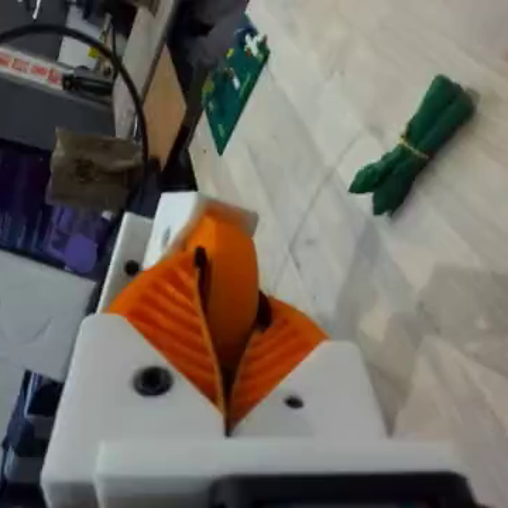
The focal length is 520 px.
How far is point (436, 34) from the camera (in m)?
0.369
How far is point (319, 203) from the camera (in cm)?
46.5
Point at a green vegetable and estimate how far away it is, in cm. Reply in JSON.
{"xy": [412, 141], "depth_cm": 33.9}
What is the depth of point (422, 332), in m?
0.320
